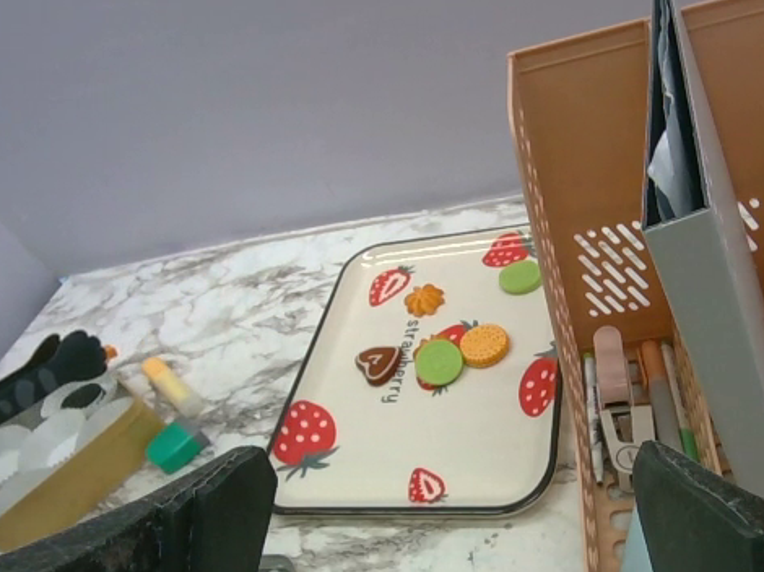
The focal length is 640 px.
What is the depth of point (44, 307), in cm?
91.7
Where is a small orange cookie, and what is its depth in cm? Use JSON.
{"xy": [486, 345], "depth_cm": 59.4}
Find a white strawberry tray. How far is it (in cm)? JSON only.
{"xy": [399, 447], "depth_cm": 55.6}
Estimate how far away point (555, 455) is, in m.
0.488
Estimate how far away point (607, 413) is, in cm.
48.4
